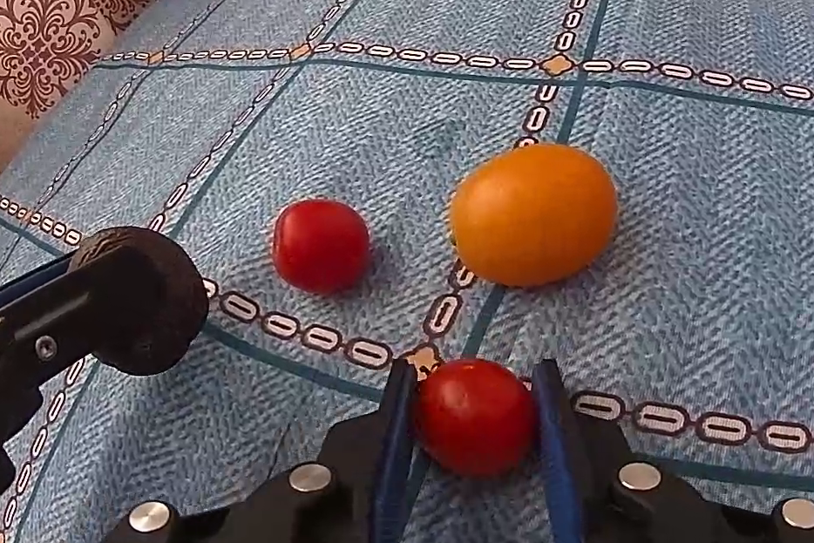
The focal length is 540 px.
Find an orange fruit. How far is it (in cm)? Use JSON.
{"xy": [536, 213], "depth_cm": 12.7}
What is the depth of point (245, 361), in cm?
14.9
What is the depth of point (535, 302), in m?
0.143
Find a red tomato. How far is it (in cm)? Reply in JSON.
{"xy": [473, 413], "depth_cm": 10.6}
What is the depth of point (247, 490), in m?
0.124
